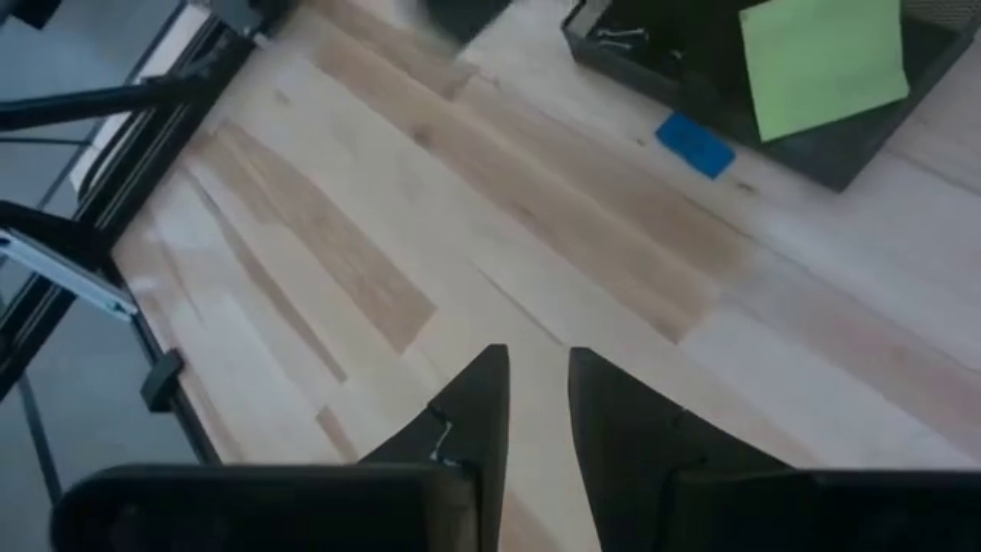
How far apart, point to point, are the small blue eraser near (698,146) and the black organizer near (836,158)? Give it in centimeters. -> around 7.7 centimeters
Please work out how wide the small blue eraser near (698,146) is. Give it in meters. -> around 0.025 meters
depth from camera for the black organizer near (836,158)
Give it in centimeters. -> around 28.2 centimeters
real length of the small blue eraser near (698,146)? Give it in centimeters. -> around 5.1 centimeters
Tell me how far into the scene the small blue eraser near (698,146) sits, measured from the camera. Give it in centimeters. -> around 32.3 centimeters
